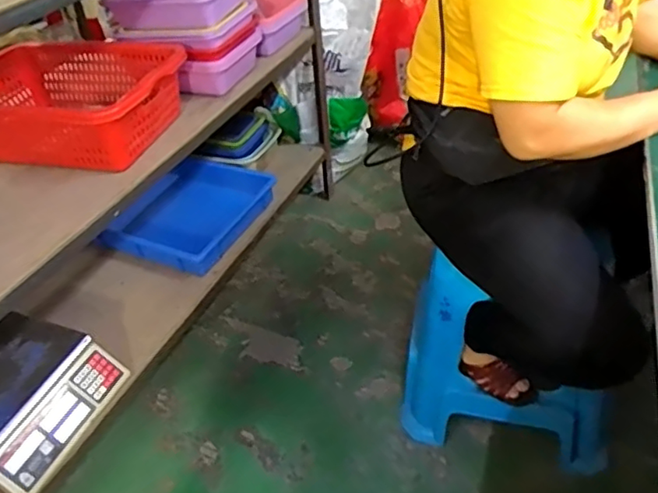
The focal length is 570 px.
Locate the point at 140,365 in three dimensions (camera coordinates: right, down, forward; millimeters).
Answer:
(-394, 245, 1213)

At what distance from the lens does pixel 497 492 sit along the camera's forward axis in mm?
1265

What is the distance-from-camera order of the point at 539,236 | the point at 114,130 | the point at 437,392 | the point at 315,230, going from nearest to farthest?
the point at 539,236, the point at 114,130, the point at 437,392, the point at 315,230

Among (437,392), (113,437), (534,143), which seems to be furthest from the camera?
(113,437)

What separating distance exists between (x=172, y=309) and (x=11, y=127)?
19.82 inches

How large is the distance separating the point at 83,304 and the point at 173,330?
0.755 feet

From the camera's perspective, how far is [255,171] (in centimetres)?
163.2

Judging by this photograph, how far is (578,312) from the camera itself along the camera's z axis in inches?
31.10

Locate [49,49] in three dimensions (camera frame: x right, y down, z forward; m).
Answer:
(-0.639, -0.451, 1.259)

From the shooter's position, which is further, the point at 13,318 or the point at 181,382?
the point at 181,382

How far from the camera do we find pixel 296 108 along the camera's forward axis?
174.0cm

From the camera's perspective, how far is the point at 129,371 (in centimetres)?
117.8

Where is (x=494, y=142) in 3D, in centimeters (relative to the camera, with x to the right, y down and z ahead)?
(23.8, -15.0, 81.6)

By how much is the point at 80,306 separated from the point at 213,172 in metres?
0.526

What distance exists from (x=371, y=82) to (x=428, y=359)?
44.48 inches

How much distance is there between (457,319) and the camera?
1056mm

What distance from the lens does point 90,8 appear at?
7.769ft

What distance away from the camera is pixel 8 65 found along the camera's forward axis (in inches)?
47.64

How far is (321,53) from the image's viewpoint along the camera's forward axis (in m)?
1.619

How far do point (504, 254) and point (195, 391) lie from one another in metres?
0.863

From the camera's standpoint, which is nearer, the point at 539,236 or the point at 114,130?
the point at 539,236

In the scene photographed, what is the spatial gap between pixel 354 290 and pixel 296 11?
766 mm

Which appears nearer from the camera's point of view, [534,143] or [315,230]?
[534,143]
